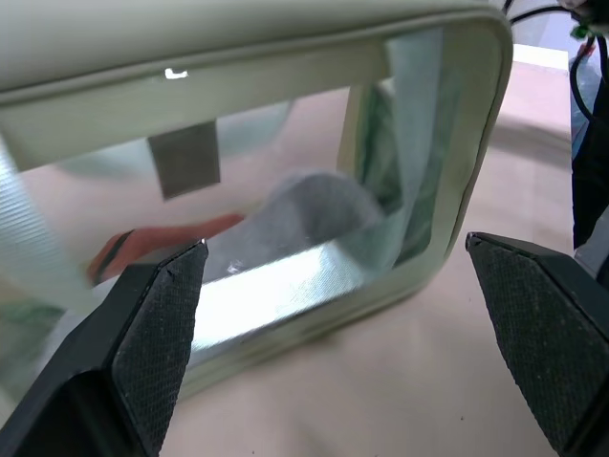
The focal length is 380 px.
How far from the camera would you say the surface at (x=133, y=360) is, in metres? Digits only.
0.062
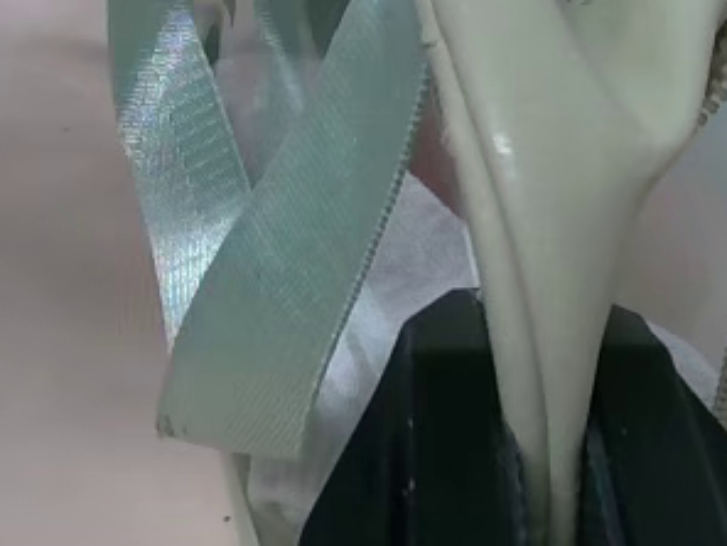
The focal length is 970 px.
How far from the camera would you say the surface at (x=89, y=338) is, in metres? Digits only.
0.242
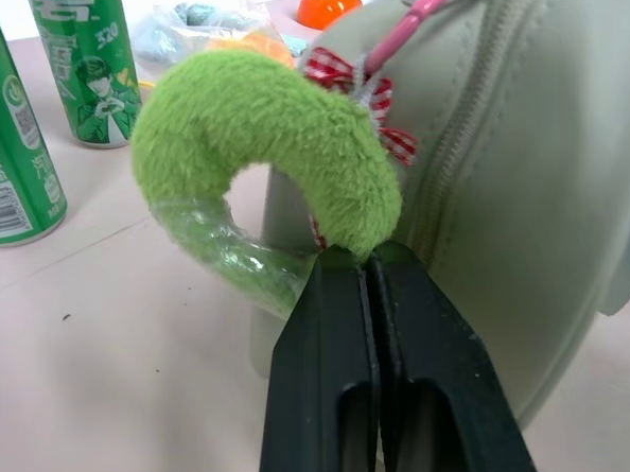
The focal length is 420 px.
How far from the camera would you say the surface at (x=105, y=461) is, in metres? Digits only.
0.159
